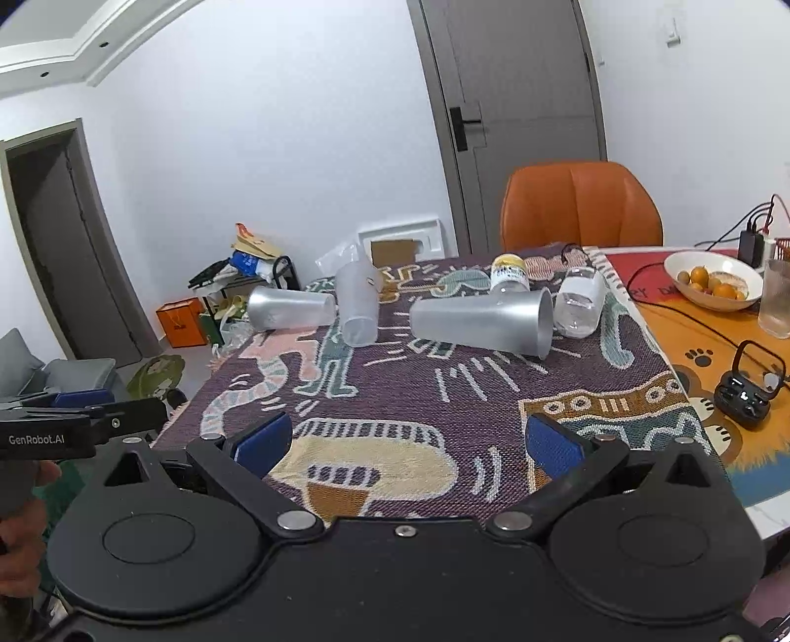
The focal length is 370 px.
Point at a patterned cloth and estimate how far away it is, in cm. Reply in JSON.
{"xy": [410, 426], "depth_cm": 38.4}
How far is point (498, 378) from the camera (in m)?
0.421
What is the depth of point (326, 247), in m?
2.089
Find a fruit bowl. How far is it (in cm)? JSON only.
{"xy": [681, 261], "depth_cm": 52.4}
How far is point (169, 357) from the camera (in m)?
2.380
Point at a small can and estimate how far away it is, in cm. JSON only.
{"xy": [508, 268], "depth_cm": 53.5}
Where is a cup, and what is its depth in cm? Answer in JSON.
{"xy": [272, 308], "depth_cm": 62.6}
